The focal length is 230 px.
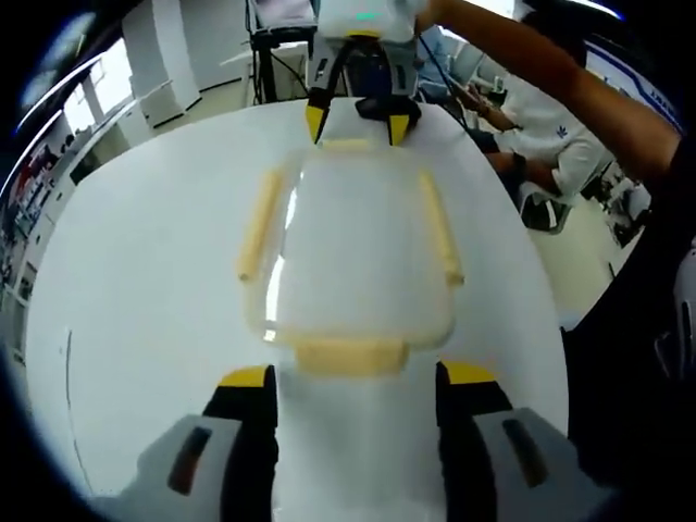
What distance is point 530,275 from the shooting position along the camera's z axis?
165 millimetres

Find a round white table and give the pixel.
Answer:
(140, 283)

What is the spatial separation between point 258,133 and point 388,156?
0.627ft

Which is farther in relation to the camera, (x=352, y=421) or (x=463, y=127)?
(x=463, y=127)

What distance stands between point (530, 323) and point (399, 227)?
14.1 centimetres

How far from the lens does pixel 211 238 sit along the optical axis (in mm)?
179

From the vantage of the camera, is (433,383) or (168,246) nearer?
(433,383)

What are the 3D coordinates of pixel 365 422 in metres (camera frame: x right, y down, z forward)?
(0.007, 0.098, 0.114)

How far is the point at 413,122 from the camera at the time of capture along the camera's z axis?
28.7 cm

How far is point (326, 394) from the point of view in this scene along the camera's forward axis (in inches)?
4.84

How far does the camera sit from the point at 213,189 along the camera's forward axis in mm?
212

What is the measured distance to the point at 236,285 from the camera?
157mm

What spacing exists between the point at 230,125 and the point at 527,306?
46.9cm

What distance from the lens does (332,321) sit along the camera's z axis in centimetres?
14.7

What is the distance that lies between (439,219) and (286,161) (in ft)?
0.568

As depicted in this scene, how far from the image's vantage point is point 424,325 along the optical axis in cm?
14.6

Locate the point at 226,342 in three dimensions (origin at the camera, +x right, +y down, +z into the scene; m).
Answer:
(-0.089, 0.057, 0.135)

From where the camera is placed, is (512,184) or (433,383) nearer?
(433,383)

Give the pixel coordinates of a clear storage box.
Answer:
(349, 256)
